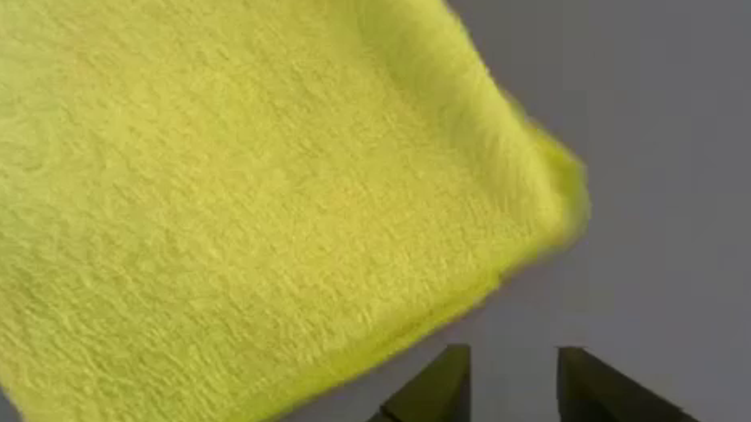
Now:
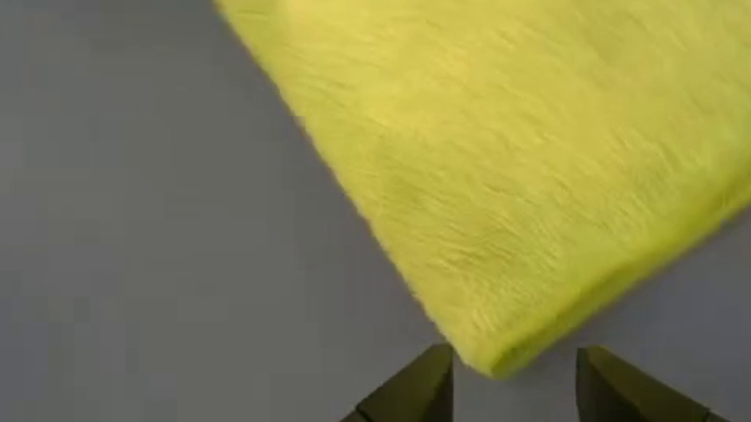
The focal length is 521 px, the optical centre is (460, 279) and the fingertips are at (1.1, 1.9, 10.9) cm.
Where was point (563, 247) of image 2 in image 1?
[227, 378]
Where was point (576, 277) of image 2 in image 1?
[238, 416]
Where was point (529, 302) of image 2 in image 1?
out of view
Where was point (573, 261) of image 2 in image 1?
[236, 397]
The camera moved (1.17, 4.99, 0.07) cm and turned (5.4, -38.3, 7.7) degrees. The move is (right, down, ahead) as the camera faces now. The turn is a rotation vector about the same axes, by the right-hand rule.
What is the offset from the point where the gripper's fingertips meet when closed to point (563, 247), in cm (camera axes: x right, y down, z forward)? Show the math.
In image 1: (227, 378)
Lens distortion: small
With the camera's turn undone = (227, 378) rotated by (-5.4, 38.3, -7.7) degrees = (609, 431)
Shift in y = 431 − 247 = 184 px
Pixels from centre = 431 − 279 = 152 px
Depth = (focal length × move down − pixels from centre × move ahead) / shift = (521 × 4.99 − 152 × 0.07) / 184 = (2599.79 − 10.64) / 184 = 2589.15 / 184 = 14.1 cm
Right of the camera = (x − centre x) × depth / focal length = (563 − 460) × 14.1 / 521 = 2.8 cm
Down from the camera = (y − centre y) × depth / focal length = (247 − 279) × 14.1 / 521 = -0.9 cm
Offset = (right, down, depth) − fingertips = (2.8, -0.9, 14.1) − (1.1, 1.9, 10.9) = (1.7, -2.8, 3.2) cm
Between the fingers? no
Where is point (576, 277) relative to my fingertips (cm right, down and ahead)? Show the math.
In image 1: (238, 416)
Lens distortion: small
With the camera's turn undone = (238, 416) rotated by (-5.4, 38.3, -7.7) degrees = (624, 470)
Shift in y = 470 − 277 = 193 px
Pixels from centre = 470 − 279 = 191 px
Depth = (focal length × move down − pixels from centre × move ahead) / shift = (521 × 4.99 − 191 × 0.07) / 193 = (2599.79 − 13.37) / 193 = 2586.42 / 193 = 13.4 cm
Right of the camera = (x − centre x) × depth / focal length = (576 − 460) × 13.4 / 521 = 3.0 cm
Down from the camera = (y − centre y) × depth / focal length = (277 − 279) × 13.4 / 521 = -0.1 cm
Offset = (right, down, depth) − fingertips = (3.0, -0.1, 13.4) − (1.1, 1.9, 10.9) = (1.9, -2.0, 2.5) cm
Between the fingers? no
